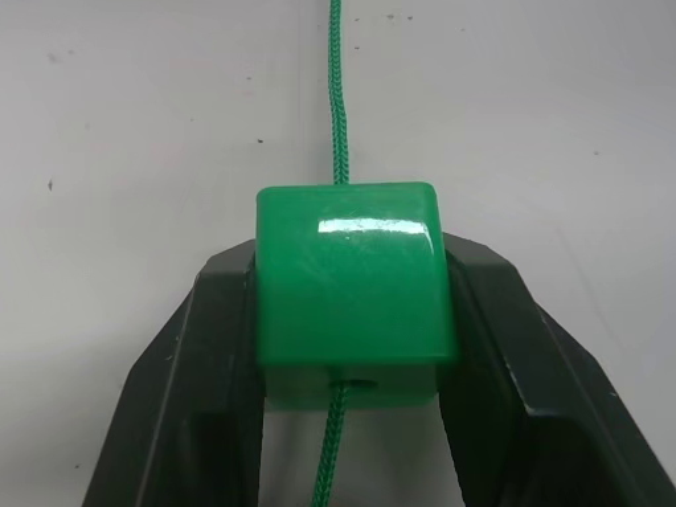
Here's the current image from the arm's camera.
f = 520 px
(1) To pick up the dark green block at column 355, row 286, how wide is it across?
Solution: About 2.7 centimeters across.
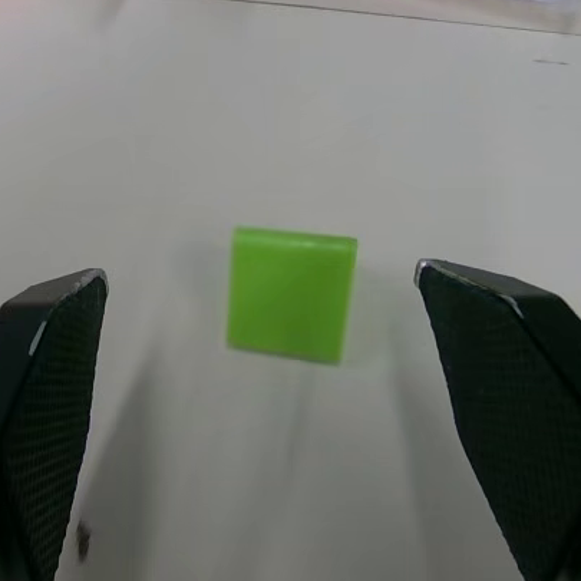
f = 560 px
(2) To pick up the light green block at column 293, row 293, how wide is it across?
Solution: About 2.8 centimeters across.
